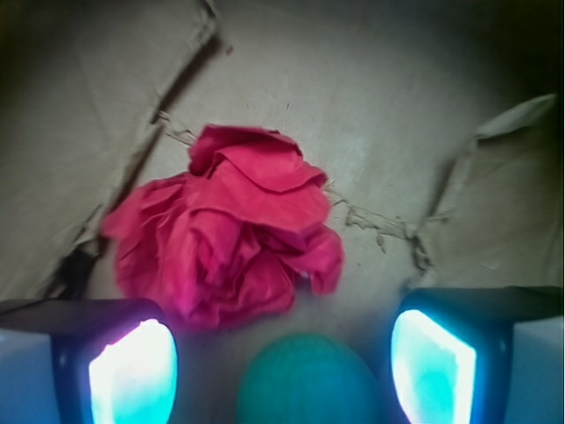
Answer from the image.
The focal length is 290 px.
the depth at point column 526, row 264? Tell me briefly.
Approximately 99 millimetres.
how far away is point column 64, row 111 from the camera in this shot
Tell me briefly.
102 millimetres or so.
how far away is point column 64, row 111 from point column 241, row 44
Tell me briefly.
They're about 71 millimetres apart.
Distance of point column 372, row 332 relative to point column 264, row 42? Tell me briefly.
Around 113 millimetres, point to point.
Please give distance of point column 319, row 74 from point column 399, row 235. Tell me briefly.
About 66 millimetres.
